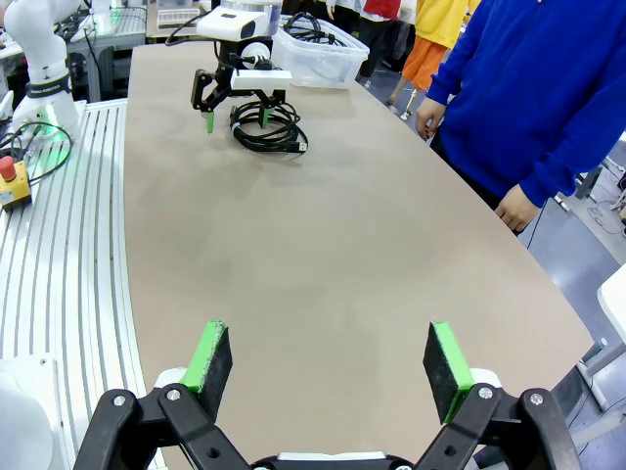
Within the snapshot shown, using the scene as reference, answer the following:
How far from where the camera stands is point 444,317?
40.7cm

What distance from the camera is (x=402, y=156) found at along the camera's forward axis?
0.661 m

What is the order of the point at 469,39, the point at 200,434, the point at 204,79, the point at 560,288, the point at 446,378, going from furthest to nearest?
the point at 560,288
the point at 469,39
the point at 204,79
the point at 446,378
the point at 200,434

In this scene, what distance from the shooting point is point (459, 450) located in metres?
0.069

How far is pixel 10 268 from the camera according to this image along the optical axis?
0.462 m

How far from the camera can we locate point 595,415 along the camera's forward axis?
1.231m

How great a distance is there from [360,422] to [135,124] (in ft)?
1.942

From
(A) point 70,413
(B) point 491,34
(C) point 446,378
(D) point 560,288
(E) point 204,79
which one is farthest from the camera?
(D) point 560,288

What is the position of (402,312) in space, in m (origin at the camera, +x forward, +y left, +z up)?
(0.400, -0.103, -0.080)

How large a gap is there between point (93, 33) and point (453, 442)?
2.274 m

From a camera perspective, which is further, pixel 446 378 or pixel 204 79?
pixel 204 79

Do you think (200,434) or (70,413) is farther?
(70,413)

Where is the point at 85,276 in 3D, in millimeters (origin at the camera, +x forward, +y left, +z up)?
(498, 377, -53)

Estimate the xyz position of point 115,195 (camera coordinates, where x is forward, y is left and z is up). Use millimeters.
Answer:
(634, 401, 99)

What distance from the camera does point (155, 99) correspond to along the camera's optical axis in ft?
2.107

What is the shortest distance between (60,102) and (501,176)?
3.746 feet

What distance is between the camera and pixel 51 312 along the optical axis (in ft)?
1.432

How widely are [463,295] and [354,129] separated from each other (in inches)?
16.17

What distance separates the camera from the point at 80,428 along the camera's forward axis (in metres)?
0.342

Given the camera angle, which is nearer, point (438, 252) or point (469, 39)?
point (438, 252)

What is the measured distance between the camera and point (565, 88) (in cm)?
57.0

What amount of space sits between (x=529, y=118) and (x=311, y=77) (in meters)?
0.524

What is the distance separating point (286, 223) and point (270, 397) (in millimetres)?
231
